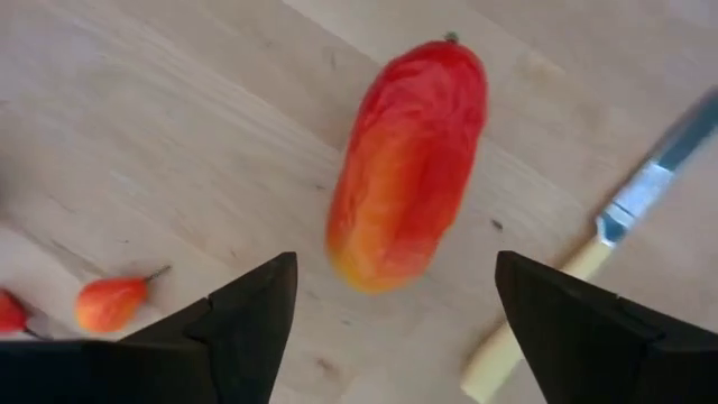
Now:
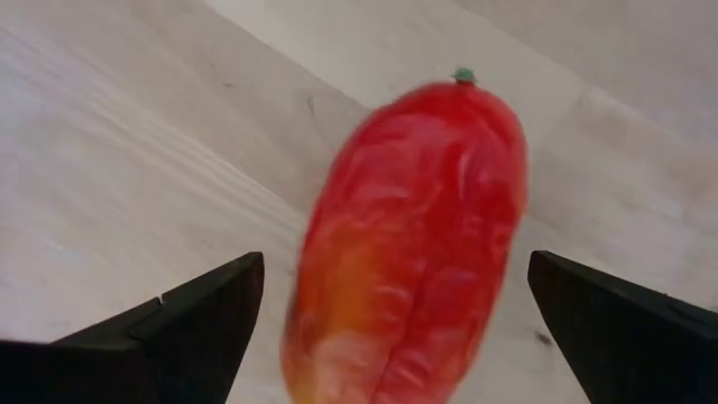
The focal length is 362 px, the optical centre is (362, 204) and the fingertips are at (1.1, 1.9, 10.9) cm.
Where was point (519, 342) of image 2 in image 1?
[478, 229]
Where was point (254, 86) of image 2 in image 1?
[289, 45]
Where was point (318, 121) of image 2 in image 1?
[338, 72]
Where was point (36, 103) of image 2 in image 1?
[100, 57]
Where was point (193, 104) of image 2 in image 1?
[240, 59]
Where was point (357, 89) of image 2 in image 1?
[370, 47]
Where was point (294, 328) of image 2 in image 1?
[337, 207]
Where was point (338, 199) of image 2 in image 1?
[374, 115]
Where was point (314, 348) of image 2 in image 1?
[356, 212]
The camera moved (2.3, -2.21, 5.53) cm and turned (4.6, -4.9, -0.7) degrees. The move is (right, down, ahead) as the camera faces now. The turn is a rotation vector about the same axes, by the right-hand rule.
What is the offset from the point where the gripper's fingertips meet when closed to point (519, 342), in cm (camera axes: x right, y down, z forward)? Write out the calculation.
Same point in image 1: (478, 229)
Lens distortion: small
With the camera's turn undone = (478, 229) rotated by (-4.6, 4.9, 0.7) degrees = (514, 261)
Shift in y = 261 − 342 = -81 px
Pixels from centre = 261 − 204 = 57 px
Depth = (focal length × move down − pixels from centre × move ahead) / shift = (362 × (-2.21) − 57 × 5.53) / (-81) = (-800.02 − 315.21) / (-81) = -1115.23 / (-81) = 13.8 cm
Right of the camera = (x − centre x) × depth / focal length = (519 − 362) × 13.8 / 362 = 6.0 cm
Down from the camera = (y − centre y) × depth / focal length = (342 − 204) × 13.8 / 362 = 5.3 cm
Offset = (right, down, depth) − fingertips = (6.0, 5.3, 13.8) − (1.1, 1.9, 10.9) = (4.9, 3.4, 2.9) cm
Would the fingertips close on that exact spot? no
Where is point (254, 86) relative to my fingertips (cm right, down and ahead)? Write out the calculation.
Same point in image 1: (289, 45)
Lens distortion: small
With the camera's turn undone = (289, 45) rotated by (-4.6, 4.9, 0.7) degrees = (324, 80)
Shift in x = 324 − 254 = 70 px
Pixels from centre = 324 − 362 = -38 px
Depth = (focal length × move right − pixels from centre × move ahead) / shift = (362 × 2.3 − (-38) × 5.53) / 70 = (832.6 − (-210.14)) / 70 = 1042.74 / 70 = 14.9 cm
Right of the camera = (x − centre x) × depth / focal length = (254 − 362) × 14.9 / 362 = -4.4 cm
Down from the camera = (y − centre y) × depth / focal length = (86 − 204) × 14.9 / 362 = -4.9 cm
Offset = (right, down, depth) − fingertips = (-4.4, -4.9, 14.9) − (1.1, 1.9, 10.9) = (-5.5, -6.8, 4.0) cm
Would the fingertips close on that exact spot? no
